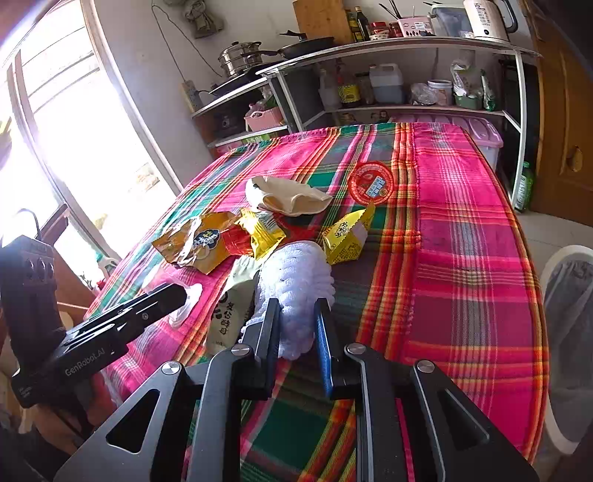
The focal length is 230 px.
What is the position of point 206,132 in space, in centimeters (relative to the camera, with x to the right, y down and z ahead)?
(-59.2, -78.3, 129.4)

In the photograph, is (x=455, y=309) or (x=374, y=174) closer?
(x=455, y=309)

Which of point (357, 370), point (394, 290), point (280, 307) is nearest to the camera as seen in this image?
point (357, 370)

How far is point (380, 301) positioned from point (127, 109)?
156.8 cm

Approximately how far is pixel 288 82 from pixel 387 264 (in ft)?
3.447

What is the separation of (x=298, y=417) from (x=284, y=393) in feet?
0.063

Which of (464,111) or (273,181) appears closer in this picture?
(273,181)

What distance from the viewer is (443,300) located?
0.127 m

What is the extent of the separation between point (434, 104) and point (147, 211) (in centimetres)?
296.4

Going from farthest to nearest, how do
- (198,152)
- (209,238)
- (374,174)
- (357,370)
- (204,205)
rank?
(198,152) > (204,205) > (209,238) > (374,174) > (357,370)

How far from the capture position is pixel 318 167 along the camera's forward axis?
0.324m

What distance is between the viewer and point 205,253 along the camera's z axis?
0.244 metres

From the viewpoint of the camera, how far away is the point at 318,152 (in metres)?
0.365

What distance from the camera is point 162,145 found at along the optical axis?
1.125 meters

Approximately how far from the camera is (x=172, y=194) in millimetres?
1367

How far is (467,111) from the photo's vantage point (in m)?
0.670

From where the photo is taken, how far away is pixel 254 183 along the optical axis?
0.238 m

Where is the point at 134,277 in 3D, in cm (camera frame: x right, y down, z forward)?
(-25.1, 4.4, 29.2)

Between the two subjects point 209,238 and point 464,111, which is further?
point 464,111

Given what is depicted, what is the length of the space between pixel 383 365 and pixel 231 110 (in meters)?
1.498

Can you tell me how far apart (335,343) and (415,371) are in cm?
3.3

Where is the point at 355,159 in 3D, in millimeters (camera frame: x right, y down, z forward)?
(87, -129, 304)

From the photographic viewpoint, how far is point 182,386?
0.059 meters
